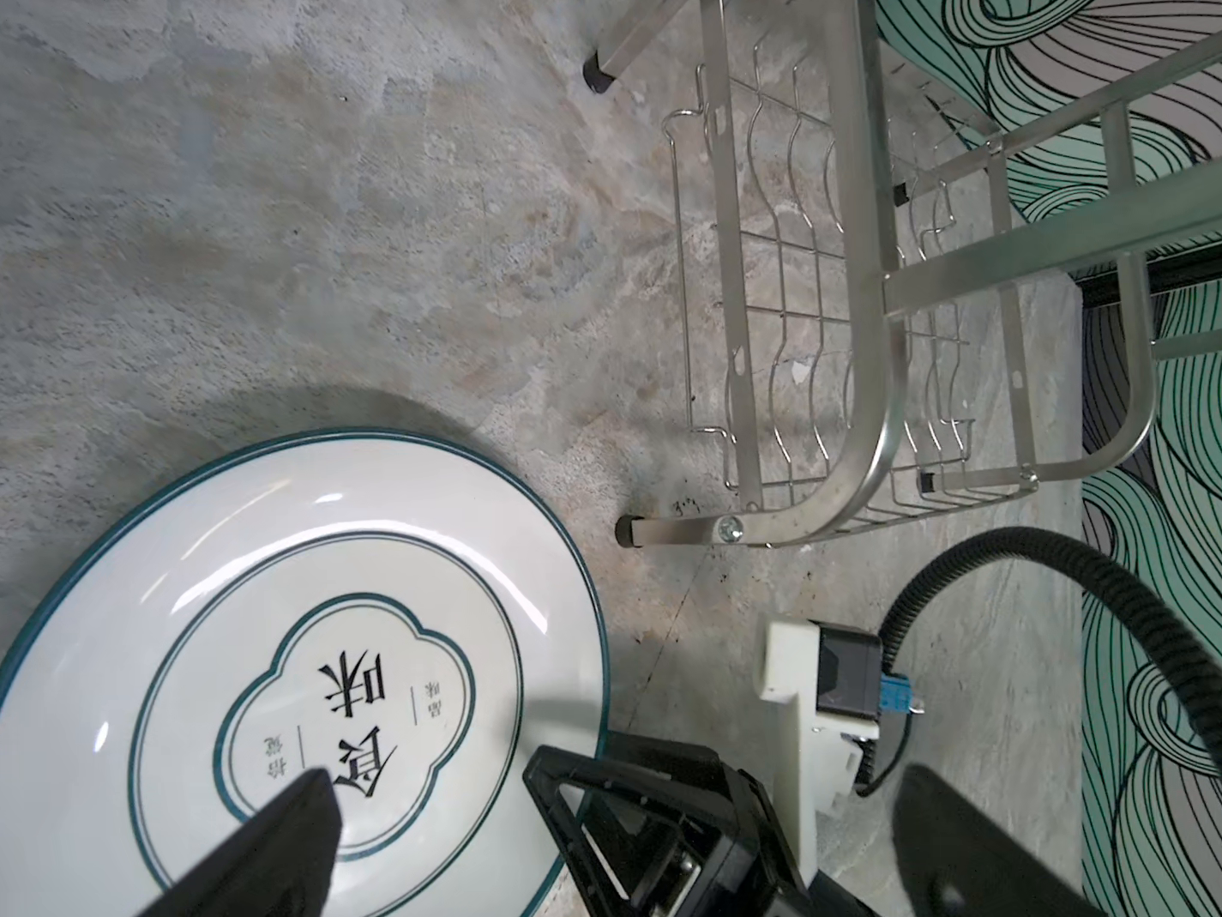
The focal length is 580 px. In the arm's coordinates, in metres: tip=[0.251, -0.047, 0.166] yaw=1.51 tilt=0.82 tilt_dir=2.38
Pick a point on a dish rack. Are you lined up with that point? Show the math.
Dish rack: pixel (887, 437)
Spot straight below the gripper: (376, 647)
Error right in the picture: about 0.114 m
Error up in the picture: about 0.067 m
Picture right, in the arm's axes = (cos(yaw), sin(yaw)) = (cos(1.51), sin(1.51)) = (0.061, 0.998)
Picture up, in the arm's axes = (-sin(yaw), cos(yaw)) = (-0.998, 0.061)
Move = error right * picture right + error up * picture up = 0.114 * (0.061, 0.998) + 0.067 * (-0.998, 0.061) = (-0.060, 0.118) m
Goal = tip + move = (0.251, -0.047) + (-0.060, 0.118) = (0.191, 0.071) m
Distance to move = sqrt((-0.060)^2 + 0.118^2) = 0.132 m
Lined up (within 0.02 m)? 0.132 >= 0.02, so no
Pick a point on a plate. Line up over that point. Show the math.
Plate: pixel (339, 608)
Spot straight below the gripper: (376, 647)
Error right in the picture: about -0.014 m
Error up in the picture: about 0.015 m
Picture right, in the arm's axes = (cos(yaw), sin(yaw)) = (cos(1.51), sin(1.51)) = (0.061, 0.998)
Picture up, in the arm's axes = (-sin(yaw), cos(yaw)) = (-0.998, 0.061)
Move = error right * picture right + error up * picture up = -0.014 * (0.061, 0.998) + 0.015 * (-0.998, 0.061) = (-0.016, -0.013) m
Goal = tip + move = (0.251, -0.047) + (-0.016, -0.013) = (0.235, -0.060) m
Distance to move = sqrt((-0.016)^2 + (-0.013)^2) = 0.021 m
Lined up before the move (within 0.02 m)? 0.021 >= 0.02, so no
